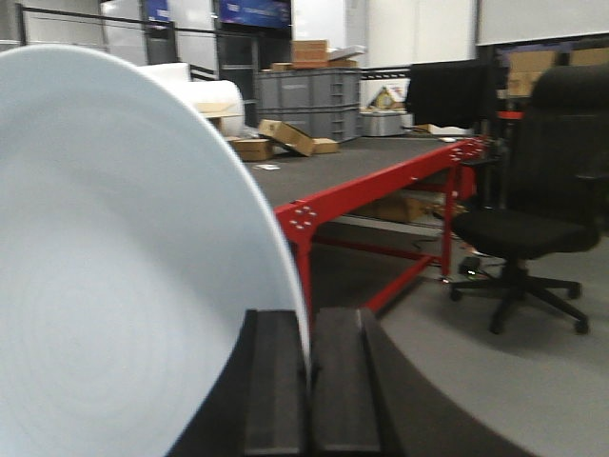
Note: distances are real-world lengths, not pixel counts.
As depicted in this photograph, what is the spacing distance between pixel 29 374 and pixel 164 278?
67 mm

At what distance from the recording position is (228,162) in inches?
5.32

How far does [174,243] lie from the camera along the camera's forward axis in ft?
0.521

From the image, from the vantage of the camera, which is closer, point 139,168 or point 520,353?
point 139,168

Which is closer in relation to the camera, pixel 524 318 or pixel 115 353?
pixel 115 353

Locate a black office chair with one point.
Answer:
(533, 190)

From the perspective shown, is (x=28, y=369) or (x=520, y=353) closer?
(x=28, y=369)

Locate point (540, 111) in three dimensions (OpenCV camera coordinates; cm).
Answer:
(115.8, -49.4, 231.8)

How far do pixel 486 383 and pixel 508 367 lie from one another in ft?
0.524

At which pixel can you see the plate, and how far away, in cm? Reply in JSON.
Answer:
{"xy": [125, 268], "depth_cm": 16.8}

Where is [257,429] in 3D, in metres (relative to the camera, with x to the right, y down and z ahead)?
(-0.007, 0.035, 0.076)

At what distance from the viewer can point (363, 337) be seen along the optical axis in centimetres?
10.1

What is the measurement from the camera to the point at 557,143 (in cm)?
221.3

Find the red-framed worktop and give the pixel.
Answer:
(381, 182)

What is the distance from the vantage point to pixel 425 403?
0.257 feet

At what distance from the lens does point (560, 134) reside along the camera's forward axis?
220.9 centimetres

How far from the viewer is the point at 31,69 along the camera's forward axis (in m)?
0.157

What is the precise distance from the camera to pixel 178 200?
155mm

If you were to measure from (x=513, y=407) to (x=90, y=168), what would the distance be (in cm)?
180.7

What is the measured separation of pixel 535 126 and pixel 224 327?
250.6 centimetres
